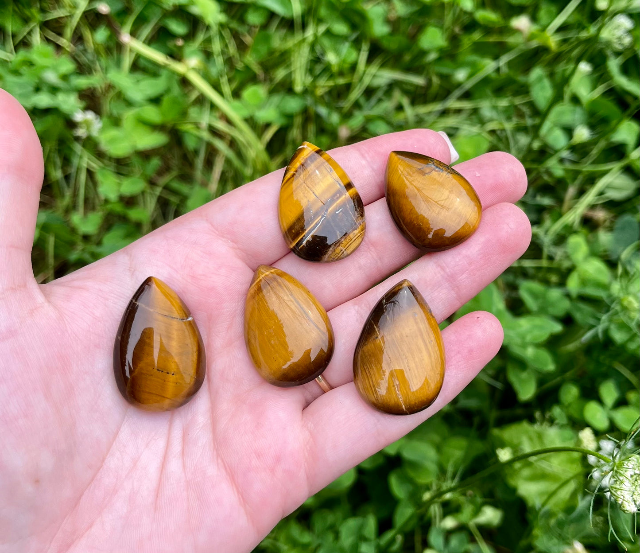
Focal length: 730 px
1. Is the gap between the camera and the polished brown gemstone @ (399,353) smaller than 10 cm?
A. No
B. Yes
A. No
